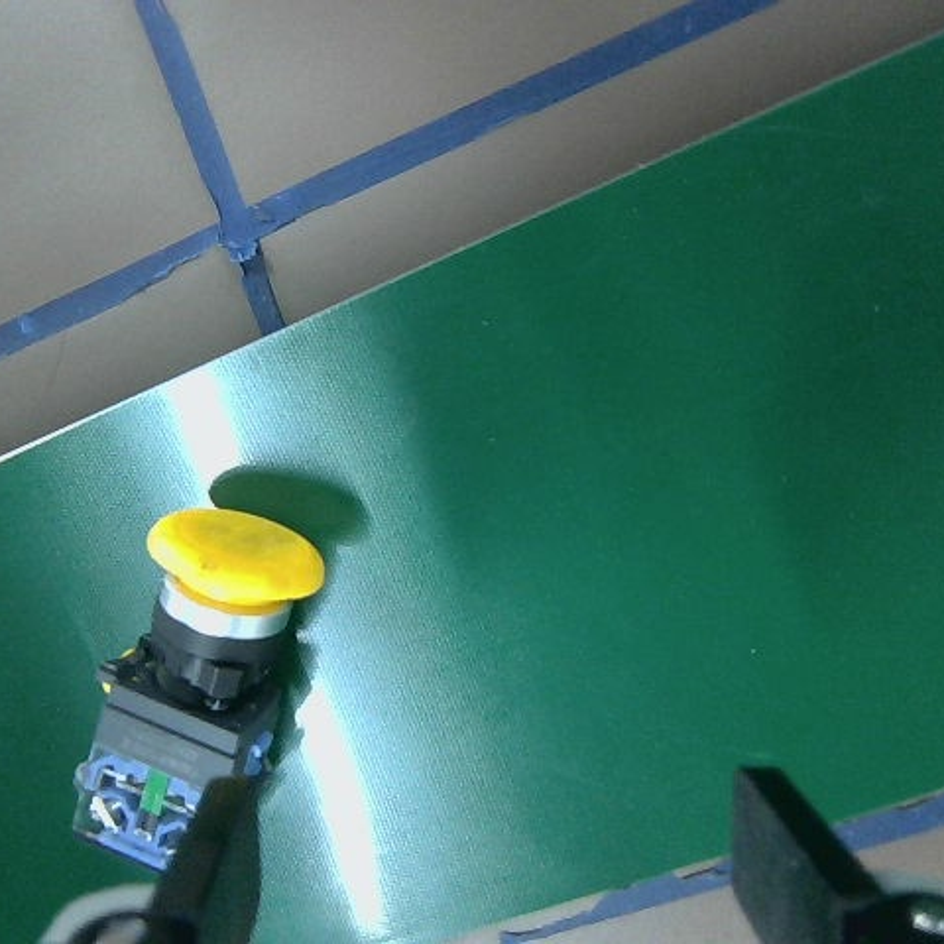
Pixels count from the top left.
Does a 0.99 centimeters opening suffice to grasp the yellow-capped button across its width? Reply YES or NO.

NO.

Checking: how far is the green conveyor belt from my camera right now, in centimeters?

Maybe 20.2 centimeters.

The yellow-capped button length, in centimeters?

Approximately 4.1 centimeters.

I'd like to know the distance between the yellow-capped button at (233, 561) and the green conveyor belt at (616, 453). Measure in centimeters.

Close to 8.8 centimeters.

